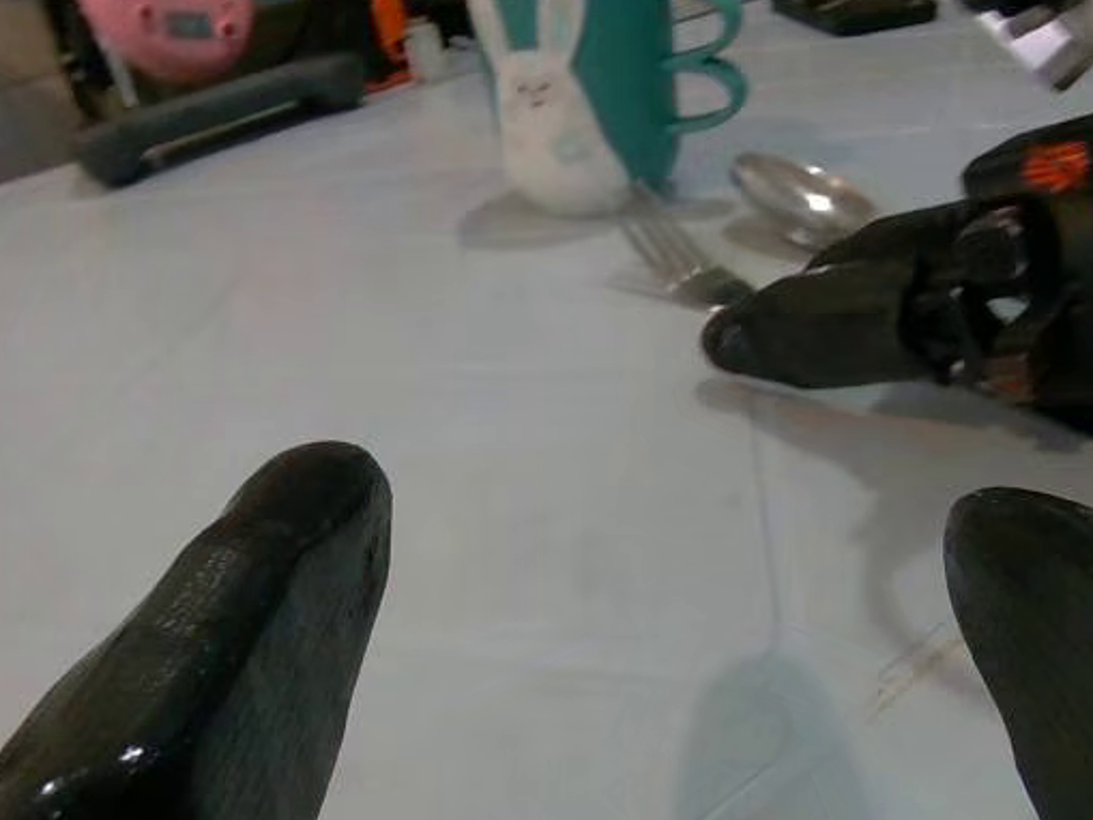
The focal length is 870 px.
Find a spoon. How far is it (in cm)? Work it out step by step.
Position in the image: (814, 209)
Edges: (782, 233), (815, 165)
Apparent size = √((815 − 782)² + (233 − 165)²) = 76 px
Physical size ≈ 2.9 cm
Distance from the camera = focal length × physical size / apparent size = 870 × 2.9 / 76 = 33.2 cm
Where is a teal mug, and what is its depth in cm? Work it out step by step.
Position in the image: (572, 22)
Edges: (496, 92), (718, 56)
Apparent size = √((718 − 496)² + (92 − 56)²) = 225 px
Physical size ≈ 8.9 cm
Distance from the camera = focal length × physical size / apparent size = 870 × 8.9 / 225 = 34.4 cm
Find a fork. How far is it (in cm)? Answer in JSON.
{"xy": [686, 273], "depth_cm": 31.3}
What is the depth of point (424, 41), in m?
0.650
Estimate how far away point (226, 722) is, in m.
0.060
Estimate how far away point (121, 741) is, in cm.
5.6
